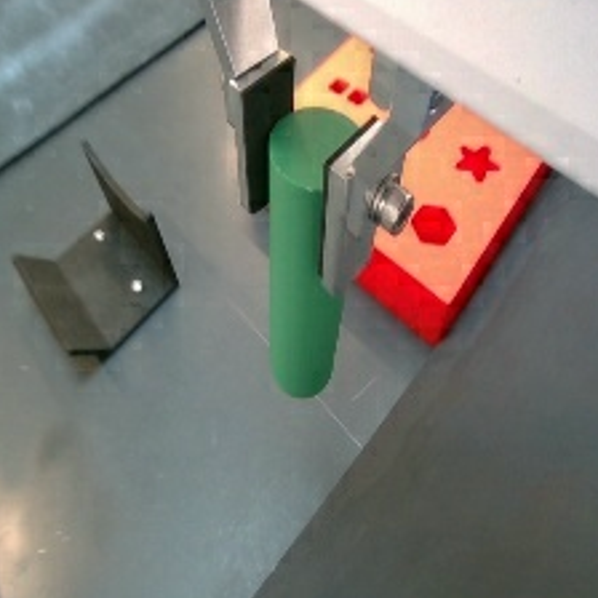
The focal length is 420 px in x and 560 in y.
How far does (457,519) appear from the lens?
20.7 centimetres

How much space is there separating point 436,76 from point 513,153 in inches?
13.80

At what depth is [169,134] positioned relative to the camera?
0.51 meters

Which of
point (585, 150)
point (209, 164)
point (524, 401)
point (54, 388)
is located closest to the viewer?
point (585, 150)

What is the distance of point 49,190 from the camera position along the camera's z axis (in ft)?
1.58

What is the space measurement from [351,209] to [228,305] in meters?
0.28

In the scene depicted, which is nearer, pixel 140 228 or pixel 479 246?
pixel 479 246

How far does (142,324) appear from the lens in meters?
0.38

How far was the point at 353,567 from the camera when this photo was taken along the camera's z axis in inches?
9.08

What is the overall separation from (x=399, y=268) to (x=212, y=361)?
0.551 ft

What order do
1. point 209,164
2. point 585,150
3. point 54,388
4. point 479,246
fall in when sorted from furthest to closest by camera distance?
point 209,164 > point 54,388 > point 479,246 > point 585,150

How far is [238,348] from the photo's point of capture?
0.36 metres

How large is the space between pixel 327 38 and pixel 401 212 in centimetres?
53.3

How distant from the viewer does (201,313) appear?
0.38 meters

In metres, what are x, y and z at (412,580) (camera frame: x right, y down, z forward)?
(0.054, 0.101, 0.199)

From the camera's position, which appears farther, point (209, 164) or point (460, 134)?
point (209, 164)

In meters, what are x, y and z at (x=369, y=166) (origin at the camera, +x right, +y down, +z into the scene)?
(0.018, -0.025, 0.105)

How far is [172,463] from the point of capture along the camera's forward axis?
32.3 centimetres

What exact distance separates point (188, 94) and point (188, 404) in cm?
34.0

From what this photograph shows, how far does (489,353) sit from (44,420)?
14.12 inches

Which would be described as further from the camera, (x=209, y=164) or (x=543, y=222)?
(x=209, y=164)

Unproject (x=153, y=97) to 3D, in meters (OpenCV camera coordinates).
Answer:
(-0.195, -0.202, 0.550)

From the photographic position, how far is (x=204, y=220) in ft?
1.44
